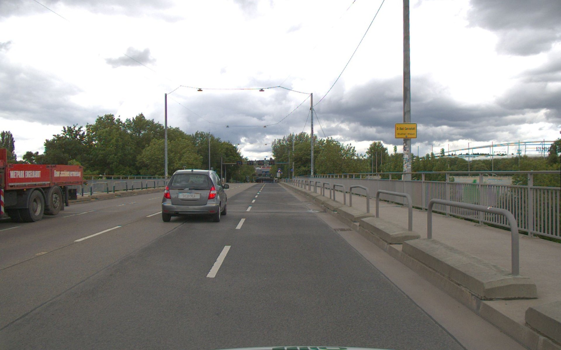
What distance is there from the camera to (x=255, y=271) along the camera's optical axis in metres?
7.29

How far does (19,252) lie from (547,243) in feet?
32.0

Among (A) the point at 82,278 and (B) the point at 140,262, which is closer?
(A) the point at 82,278

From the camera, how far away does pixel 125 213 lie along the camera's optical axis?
17.3 m

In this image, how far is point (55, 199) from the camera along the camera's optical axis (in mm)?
16580

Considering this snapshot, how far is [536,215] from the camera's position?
9588 millimetres

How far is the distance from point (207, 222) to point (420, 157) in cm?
5299

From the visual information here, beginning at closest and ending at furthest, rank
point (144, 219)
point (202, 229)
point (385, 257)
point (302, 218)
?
1. point (385, 257)
2. point (202, 229)
3. point (144, 219)
4. point (302, 218)

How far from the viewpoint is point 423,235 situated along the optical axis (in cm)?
934

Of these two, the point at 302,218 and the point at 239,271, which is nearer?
the point at 239,271

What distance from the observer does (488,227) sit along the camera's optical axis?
10.8 m

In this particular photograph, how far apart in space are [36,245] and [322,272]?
6.19 meters

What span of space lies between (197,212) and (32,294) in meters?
7.69

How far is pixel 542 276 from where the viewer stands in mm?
6129

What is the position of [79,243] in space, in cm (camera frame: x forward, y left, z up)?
(961, 418, -140)

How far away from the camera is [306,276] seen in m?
6.99

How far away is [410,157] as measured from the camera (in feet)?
213

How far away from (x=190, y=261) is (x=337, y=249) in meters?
3.01

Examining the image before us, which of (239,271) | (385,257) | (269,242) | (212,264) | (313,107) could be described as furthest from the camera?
(313,107)

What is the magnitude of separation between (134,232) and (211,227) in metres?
2.05

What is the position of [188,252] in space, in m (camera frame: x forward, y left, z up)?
(8.77, 1.80, -1.43)

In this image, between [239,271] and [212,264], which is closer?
[239,271]

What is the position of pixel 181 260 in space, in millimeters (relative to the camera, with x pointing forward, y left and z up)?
(8049, 1761, -1438)
